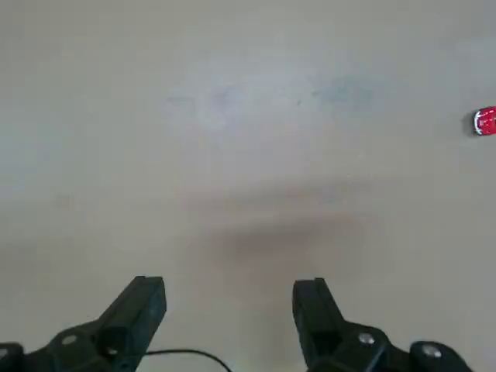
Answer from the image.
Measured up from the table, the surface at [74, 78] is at 0.0 cm.
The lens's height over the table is 53.8 cm.
